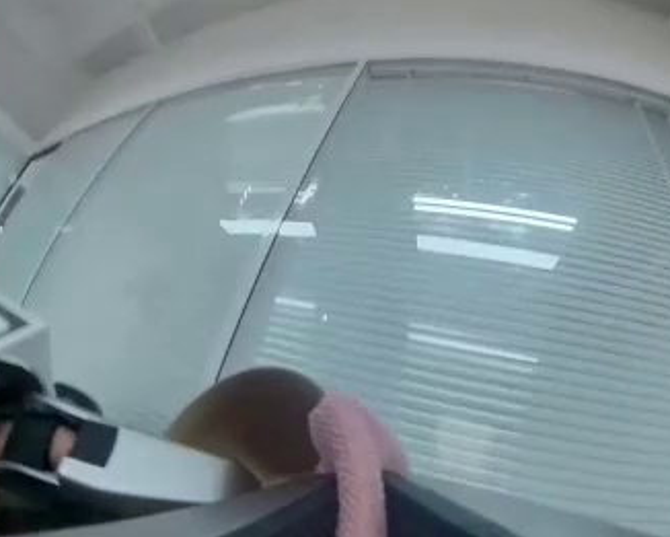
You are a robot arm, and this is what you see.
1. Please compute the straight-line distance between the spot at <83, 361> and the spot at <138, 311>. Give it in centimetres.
approx 23.2 cm
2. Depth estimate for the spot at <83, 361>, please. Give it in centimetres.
I'd say 70.6 cm.
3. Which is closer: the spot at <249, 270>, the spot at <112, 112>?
Should be the spot at <249, 270>.
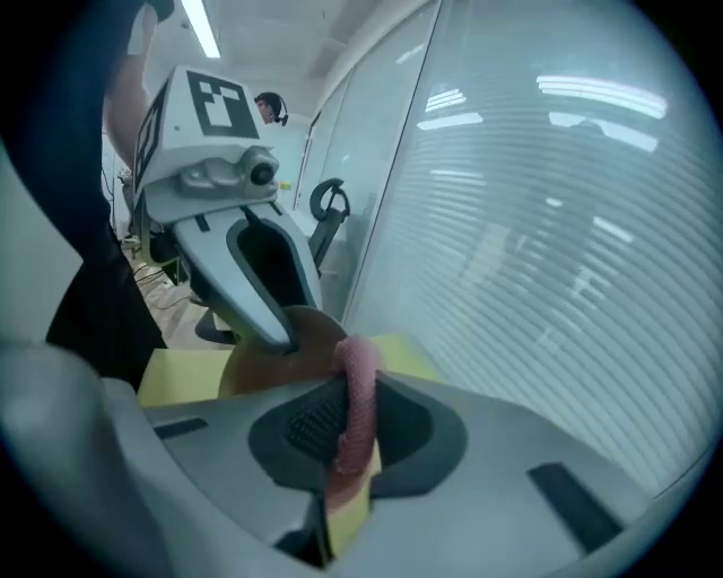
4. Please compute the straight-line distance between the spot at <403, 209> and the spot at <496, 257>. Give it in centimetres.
approx 33.7 cm
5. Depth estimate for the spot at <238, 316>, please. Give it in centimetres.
I'd say 8.9 cm.
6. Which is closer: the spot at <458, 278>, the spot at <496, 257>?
Should be the spot at <496, 257>.
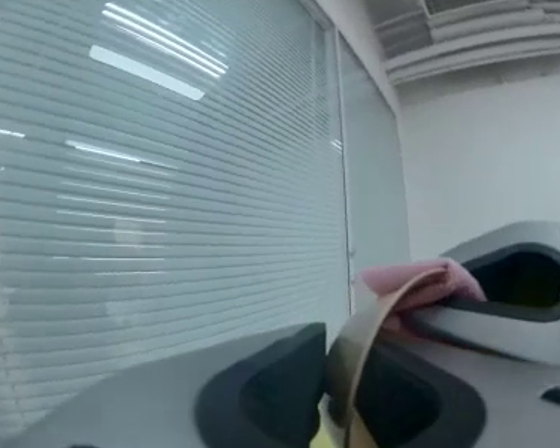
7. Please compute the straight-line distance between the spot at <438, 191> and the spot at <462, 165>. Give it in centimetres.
approx 31.1 cm
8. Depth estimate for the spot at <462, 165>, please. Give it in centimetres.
I'd say 139.2 cm.
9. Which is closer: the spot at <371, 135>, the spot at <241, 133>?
Should be the spot at <241, 133>.
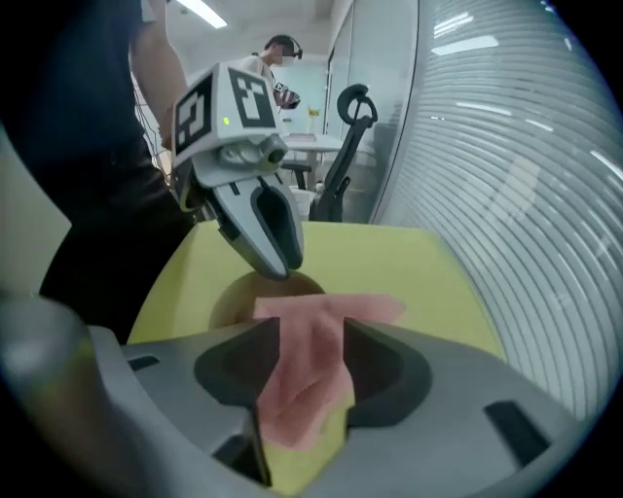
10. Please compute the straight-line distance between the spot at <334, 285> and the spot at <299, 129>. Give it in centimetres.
approx 319.8 cm
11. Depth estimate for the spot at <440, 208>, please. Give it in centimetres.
I'd say 32.8 cm.
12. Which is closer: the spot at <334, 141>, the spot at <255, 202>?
Should be the spot at <255, 202>.
